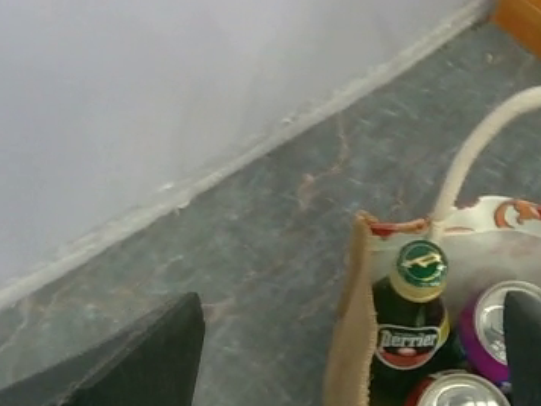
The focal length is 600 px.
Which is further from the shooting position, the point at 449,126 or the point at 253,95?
the point at 449,126

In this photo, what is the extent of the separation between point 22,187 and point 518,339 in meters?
0.362

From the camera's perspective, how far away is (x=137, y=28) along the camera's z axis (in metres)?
0.371

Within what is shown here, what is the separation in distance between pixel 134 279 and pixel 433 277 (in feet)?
0.927

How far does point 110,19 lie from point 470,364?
0.953 ft

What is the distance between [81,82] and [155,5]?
6.5 centimetres

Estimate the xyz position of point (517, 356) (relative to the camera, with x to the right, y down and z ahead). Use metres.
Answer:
(0.054, 0.034, 0.124)

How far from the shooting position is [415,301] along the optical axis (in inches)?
11.69

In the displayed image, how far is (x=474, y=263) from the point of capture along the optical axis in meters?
0.382

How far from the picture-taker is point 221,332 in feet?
1.507

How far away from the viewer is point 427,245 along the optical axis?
0.279 meters

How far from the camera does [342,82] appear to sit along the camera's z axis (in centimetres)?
54.1

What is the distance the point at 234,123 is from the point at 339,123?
108 millimetres

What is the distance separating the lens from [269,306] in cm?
46.6

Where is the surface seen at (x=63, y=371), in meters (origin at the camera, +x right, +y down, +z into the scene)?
(-0.033, 0.027, 0.100)

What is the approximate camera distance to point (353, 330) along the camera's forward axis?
327 millimetres

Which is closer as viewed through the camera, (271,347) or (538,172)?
(271,347)

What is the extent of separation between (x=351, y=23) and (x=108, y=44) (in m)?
0.206

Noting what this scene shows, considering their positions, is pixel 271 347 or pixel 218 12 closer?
pixel 218 12

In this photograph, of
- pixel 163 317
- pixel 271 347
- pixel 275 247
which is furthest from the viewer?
pixel 275 247

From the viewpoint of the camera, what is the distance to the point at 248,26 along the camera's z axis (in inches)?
16.55

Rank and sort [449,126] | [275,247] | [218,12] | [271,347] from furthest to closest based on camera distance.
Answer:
1. [449,126]
2. [275,247]
3. [271,347]
4. [218,12]

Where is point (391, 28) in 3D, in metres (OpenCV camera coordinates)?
(0.108, -0.156, 0.526)
